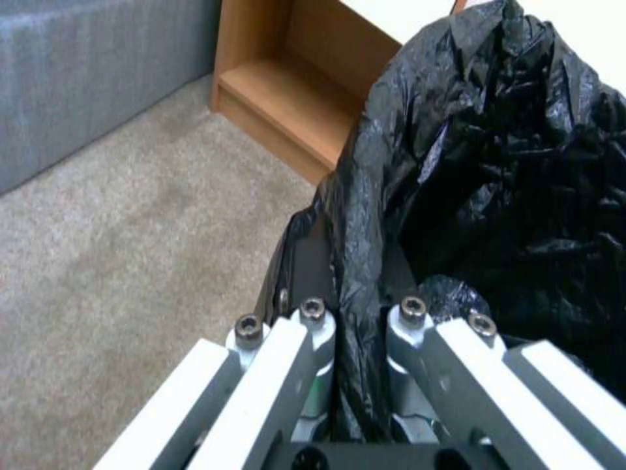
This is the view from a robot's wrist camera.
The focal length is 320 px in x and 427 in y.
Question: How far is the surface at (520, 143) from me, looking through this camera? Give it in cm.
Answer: The depth is 16.8cm.

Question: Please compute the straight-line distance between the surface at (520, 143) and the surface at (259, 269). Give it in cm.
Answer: 41.2cm

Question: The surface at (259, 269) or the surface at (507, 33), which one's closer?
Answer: The surface at (507, 33) is closer to the camera.

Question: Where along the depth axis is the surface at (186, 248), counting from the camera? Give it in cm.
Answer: 49.3cm from the camera.

